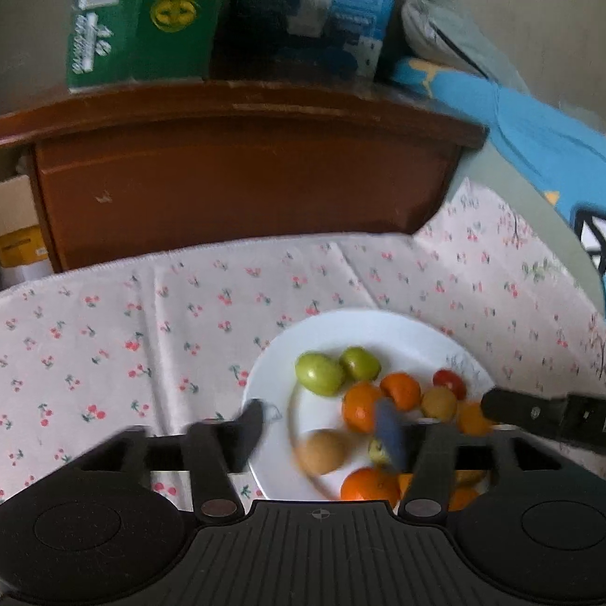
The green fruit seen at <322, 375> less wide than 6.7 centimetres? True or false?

True.

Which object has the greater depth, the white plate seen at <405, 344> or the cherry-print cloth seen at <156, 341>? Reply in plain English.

For the white plate seen at <405, 344> versus the cherry-print cloth seen at <156, 341>, the deeper object is the white plate.

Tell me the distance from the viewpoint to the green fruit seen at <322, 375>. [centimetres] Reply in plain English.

Along the camera's viewing axis, the green fruit seen at <322, 375> is 22.8 centimetres out.

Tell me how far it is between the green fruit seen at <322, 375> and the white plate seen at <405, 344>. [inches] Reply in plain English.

The green fruit seen at <322, 375> and the white plate seen at <405, 344> are 3.6 inches apart.

